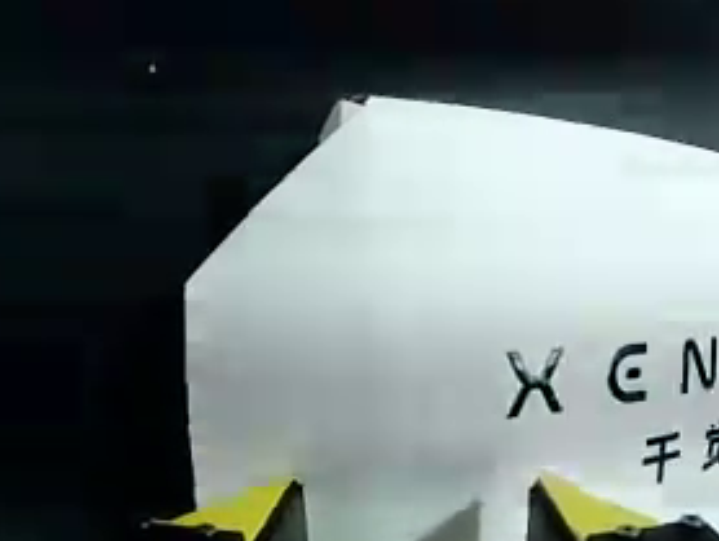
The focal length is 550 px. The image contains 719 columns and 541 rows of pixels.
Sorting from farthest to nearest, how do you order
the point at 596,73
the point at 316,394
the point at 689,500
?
the point at 596,73
the point at 689,500
the point at 316,394

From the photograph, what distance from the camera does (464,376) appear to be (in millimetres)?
119

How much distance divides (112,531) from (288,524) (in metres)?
0.082

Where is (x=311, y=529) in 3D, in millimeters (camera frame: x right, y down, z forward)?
(-12, 58, 114)

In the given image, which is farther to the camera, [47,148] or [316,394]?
[47,148]

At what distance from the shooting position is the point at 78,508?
0.454 ft

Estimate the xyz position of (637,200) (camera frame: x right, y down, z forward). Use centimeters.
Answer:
(7.2, -1.9, 12.8)

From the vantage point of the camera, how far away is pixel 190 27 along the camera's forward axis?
0.143m

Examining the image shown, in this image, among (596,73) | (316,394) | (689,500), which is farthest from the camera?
(596,73)

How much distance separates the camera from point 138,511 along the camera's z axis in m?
0.142

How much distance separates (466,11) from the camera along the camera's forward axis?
158 millimetres

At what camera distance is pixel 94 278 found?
14.0cm

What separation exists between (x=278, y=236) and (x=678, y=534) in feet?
0.309

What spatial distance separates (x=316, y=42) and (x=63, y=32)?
0.256 ft

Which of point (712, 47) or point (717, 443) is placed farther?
point (712, 47)

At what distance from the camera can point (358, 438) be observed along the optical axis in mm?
115

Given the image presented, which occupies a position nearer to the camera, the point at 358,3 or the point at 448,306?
the point at 448,306

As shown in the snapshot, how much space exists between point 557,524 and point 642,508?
6.5 cm

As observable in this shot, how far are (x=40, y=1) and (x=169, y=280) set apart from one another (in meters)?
0.099

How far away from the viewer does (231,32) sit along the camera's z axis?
14.5 centimetres

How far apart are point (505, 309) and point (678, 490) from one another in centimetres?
8.4

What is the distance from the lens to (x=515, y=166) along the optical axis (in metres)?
0.121

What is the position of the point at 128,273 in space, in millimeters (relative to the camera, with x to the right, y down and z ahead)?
(-64, 0, 141)
